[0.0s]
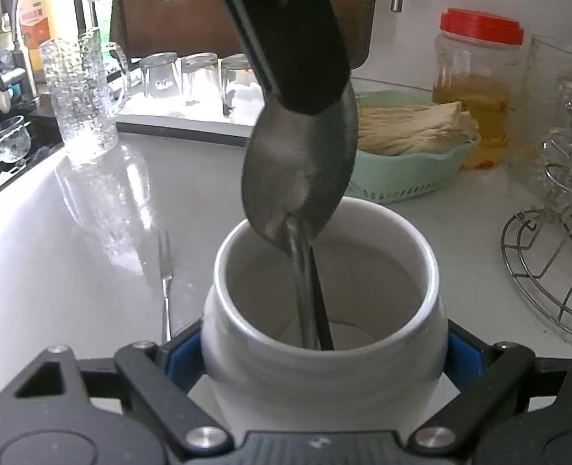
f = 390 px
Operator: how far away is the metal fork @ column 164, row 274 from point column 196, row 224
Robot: 6.1 cm
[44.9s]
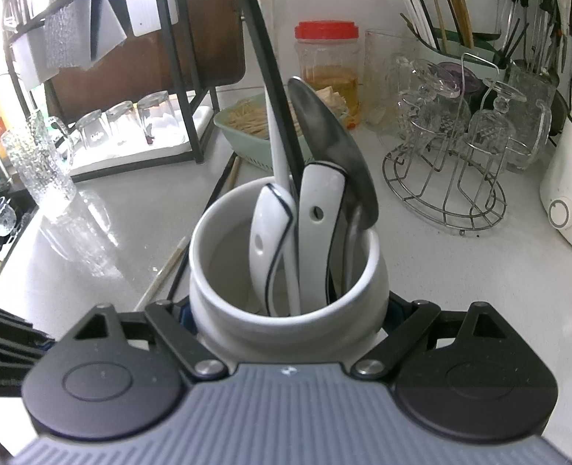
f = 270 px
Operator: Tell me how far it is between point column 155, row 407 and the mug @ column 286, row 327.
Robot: 4.6 cm
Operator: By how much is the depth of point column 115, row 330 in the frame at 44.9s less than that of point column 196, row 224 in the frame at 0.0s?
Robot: 26.7 cm
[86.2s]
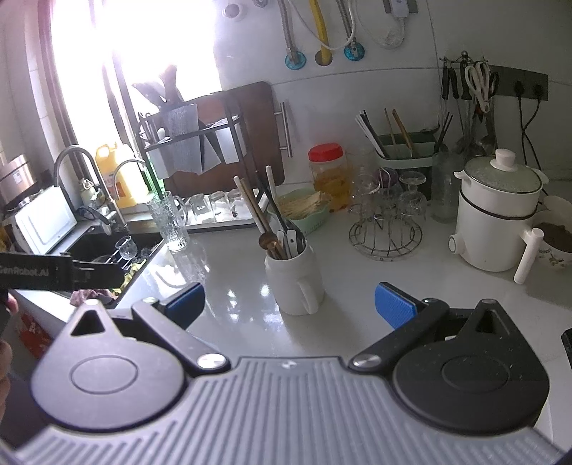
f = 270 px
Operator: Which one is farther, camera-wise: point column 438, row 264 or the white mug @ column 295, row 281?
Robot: Point column 438, row 264
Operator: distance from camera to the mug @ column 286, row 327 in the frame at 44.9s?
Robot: 8.0 cm
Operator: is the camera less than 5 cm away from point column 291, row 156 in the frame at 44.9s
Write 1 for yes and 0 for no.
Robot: 0
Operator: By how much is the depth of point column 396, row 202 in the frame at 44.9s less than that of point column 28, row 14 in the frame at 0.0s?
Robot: 34.8 cm
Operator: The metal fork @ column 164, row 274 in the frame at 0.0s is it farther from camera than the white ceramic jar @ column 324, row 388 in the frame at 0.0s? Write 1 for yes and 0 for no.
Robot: 1
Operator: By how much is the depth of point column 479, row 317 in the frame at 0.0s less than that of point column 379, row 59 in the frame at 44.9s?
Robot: 8.4 cm
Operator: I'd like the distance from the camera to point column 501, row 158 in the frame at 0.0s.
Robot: 38.7 cm
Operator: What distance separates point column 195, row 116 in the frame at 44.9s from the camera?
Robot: 44.7 cm
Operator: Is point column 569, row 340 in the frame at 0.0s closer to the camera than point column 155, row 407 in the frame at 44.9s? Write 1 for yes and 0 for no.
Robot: 0
